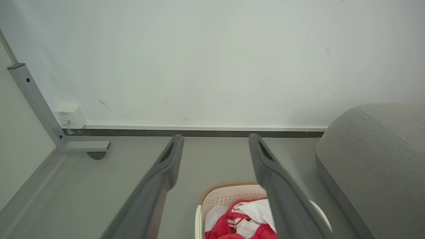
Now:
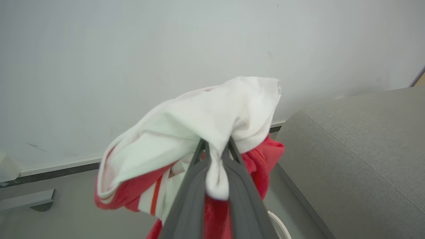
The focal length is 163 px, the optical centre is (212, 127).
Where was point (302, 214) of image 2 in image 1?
[340, 221]
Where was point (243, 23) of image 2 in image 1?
[305, 14]
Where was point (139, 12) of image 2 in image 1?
out of view
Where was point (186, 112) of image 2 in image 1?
moved
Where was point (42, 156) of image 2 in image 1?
[105, 114]
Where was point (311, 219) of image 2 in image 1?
[350, 228]
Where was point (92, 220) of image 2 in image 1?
[134, 174]
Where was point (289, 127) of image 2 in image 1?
[339, 123]
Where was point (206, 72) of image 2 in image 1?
[259, 59]
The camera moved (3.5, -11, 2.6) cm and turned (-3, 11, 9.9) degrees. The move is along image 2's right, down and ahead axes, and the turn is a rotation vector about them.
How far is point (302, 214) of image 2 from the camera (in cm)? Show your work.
Match in image 1: (340, 221)
Lens distortion: too large to triangulate
Estimated depth ≈ 60.4 cm
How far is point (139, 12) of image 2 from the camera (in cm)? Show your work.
Match in image 1: out of view, so can't triangulate
Estimated depth ≈ 43.4 cm
